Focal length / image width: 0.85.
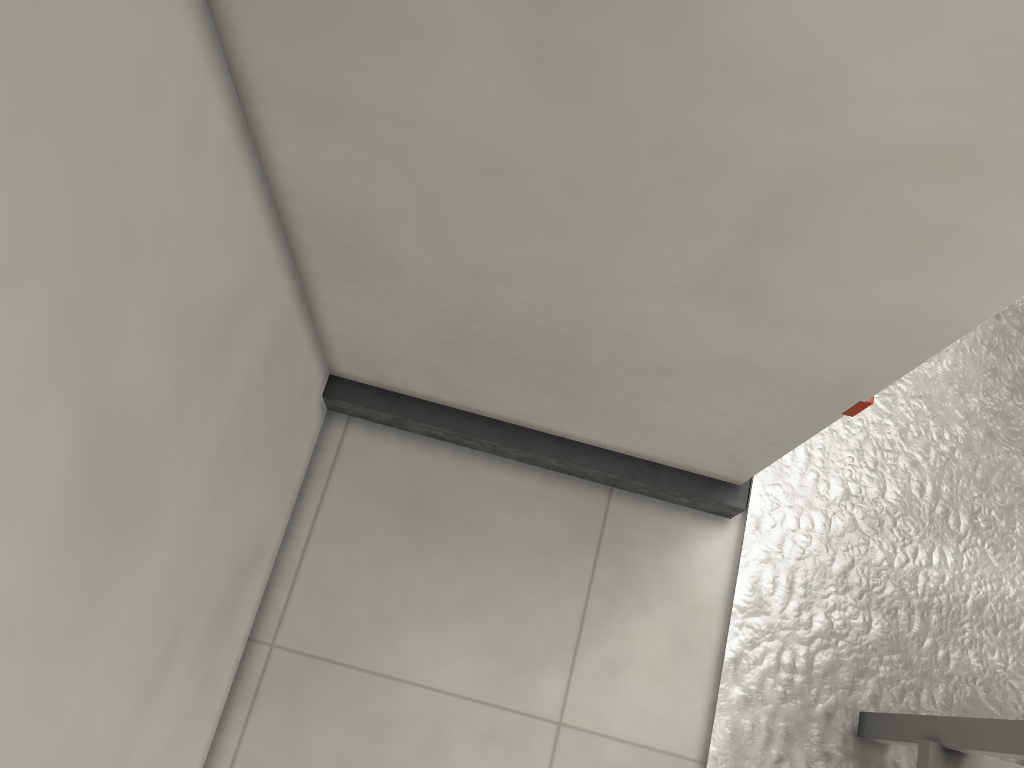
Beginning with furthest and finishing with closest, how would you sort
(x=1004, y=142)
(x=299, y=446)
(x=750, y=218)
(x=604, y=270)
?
1. (x=299, y=446)
2. (x=604, y=270)
3. (x=750, y=218)
4. (x=1004, y=142)

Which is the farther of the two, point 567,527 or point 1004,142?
point 567,527

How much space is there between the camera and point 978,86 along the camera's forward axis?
2.310 feet

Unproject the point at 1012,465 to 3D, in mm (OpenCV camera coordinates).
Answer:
(1149, 187, 2003)

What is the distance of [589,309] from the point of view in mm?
1253

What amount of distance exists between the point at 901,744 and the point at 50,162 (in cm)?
172.1

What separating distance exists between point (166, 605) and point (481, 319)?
2.030 ft

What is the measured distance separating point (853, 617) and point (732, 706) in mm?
331

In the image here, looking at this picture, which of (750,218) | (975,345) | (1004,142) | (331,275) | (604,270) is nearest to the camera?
(1004,142)

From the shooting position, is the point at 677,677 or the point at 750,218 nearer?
the point at 750,218

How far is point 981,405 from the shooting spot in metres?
2.05

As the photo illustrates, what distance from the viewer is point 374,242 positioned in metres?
1.23

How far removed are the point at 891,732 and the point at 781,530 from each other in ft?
1.46

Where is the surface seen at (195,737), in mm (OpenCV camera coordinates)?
(-564, 630, 1555)

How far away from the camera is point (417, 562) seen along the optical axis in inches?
72.12

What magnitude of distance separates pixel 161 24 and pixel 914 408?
5.936ft

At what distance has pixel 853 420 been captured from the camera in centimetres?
200.7

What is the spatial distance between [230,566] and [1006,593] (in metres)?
1.62

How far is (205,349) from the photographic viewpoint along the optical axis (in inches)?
43.09

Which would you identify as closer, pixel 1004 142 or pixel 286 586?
pixel 1004 142

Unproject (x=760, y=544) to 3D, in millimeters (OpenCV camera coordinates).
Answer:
(539, 348, 1893)

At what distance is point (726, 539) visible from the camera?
1903 millimetres

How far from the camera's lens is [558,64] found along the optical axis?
803 mm
